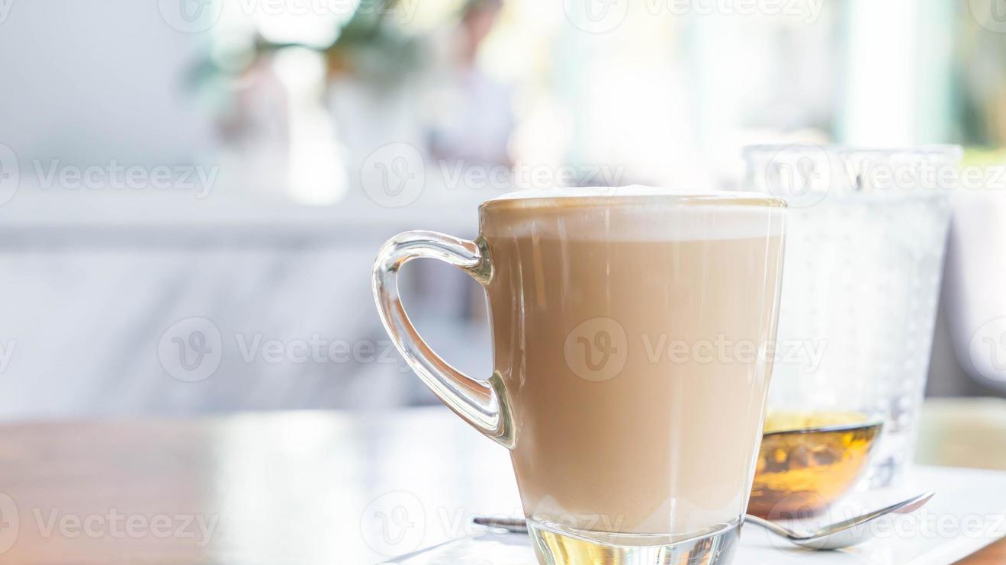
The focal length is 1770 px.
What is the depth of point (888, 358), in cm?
61.7
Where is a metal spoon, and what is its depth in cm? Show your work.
Position in the image: (812, 540)
Opposite edges: (476, 523), (933, 493)
Size in the image = sqrt((933 - 476)^2 + (523 - 493)^2) = 458 px
True size: about 12.9 cm
Depth = focal length * true size / size in the image = 1770 * 12.9 / 458 = 49.9 cm
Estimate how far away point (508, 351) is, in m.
0.490
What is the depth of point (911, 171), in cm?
61.4
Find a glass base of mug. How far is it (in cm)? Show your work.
Position in the image: (631, 553)
Opposite edges: (536, 550), (731, 555)
Size in the image = sqrt((731 - 536)^2 + (555 - 550)^2) = 195 px
True size: about 5.2 cm
Depth = focal length * true size / size in the image = 1770 * 5.2 / 195 = 47.2 cm
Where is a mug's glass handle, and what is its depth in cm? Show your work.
Position in the image: (417, 352)
Opposite edges: (402, 233), (507, 446)
Size in the image = sqrt((507 - 402)^2 + (446 - 233)^2) = 237 px
True size: about 6.7 cm
Depth = focal length * true size / size in the image = 1770 * 6.7 / 237 = 50.0 cm
